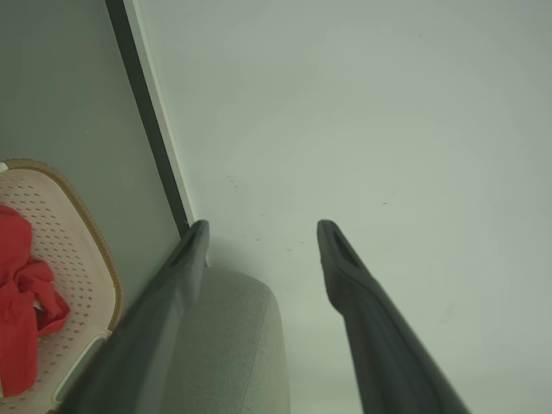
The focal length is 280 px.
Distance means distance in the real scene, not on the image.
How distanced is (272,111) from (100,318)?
50.7cm

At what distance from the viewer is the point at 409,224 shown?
2.361ft

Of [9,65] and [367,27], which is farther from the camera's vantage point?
[367,27]

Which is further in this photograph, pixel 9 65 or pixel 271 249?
pixel 271 249

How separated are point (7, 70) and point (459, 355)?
1367mm

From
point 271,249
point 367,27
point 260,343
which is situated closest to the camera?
point 367,27

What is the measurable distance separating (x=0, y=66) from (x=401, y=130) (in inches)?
27.23

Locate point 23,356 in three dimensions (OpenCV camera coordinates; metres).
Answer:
(-0.302, 0.178, 0.298)

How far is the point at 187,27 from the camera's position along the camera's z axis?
0.546 m

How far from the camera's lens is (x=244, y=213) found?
76.9 centimetres

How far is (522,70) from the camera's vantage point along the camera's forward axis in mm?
514

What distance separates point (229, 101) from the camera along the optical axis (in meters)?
0.613

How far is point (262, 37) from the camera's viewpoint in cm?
54.2

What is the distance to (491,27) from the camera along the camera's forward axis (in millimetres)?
490

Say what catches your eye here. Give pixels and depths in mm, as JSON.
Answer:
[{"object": "basket", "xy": [83, 241], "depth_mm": 384}]

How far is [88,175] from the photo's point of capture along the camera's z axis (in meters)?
0.525

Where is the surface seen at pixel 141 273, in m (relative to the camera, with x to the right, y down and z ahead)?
(-0.340, 0.170, 0.682)

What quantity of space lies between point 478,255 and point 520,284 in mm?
162
